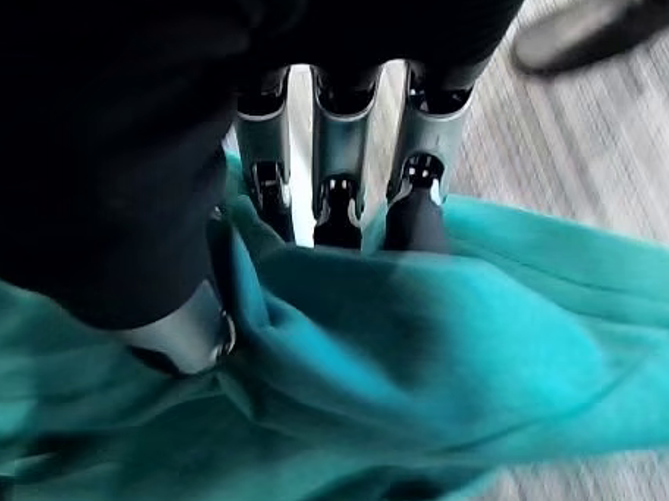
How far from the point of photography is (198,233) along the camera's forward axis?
0.247 ft

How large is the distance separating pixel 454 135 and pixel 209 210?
2.83 inches

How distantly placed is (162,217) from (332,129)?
0.221 feet

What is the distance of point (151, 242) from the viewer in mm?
66

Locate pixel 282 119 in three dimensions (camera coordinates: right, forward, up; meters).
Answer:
(-0.014, 0.126, 0.034)

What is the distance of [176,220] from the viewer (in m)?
0.067

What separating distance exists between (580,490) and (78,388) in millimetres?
342

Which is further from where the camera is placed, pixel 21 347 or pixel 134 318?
pixel 21 347

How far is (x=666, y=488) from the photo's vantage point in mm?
312

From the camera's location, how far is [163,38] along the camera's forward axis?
1.99 inches

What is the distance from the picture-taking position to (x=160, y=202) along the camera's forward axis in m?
0.062

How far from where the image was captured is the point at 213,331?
9.3 cm

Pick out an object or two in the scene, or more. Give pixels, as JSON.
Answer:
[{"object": "teal cloth", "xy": [467, 359]}]

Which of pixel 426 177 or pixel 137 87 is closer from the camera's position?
pixel 137 87

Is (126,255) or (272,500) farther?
(272,500)

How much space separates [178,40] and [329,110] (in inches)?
2.75

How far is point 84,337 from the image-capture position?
4.46 inches

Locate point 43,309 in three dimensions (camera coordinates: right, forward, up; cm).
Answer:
(-7.8, 11.7, -1.6)
